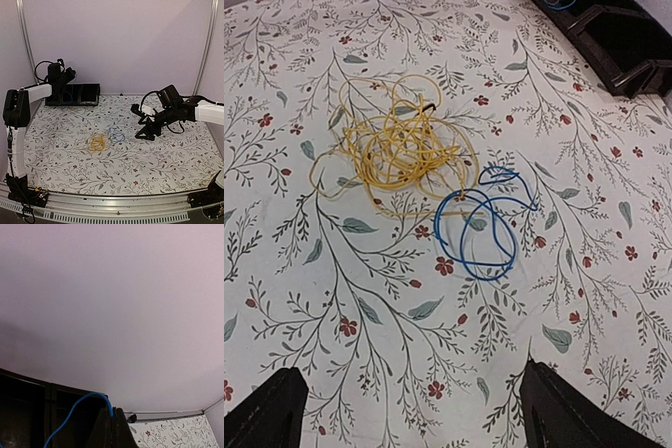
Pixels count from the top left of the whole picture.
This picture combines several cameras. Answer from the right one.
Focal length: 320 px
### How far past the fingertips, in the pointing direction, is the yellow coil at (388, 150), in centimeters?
Roughly 25.1 cm.

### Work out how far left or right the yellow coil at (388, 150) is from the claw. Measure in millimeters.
19 mm left, approximately.

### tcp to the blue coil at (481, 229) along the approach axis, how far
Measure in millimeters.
About 190 mm along the axis.

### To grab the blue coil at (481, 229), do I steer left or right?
The answer is right.

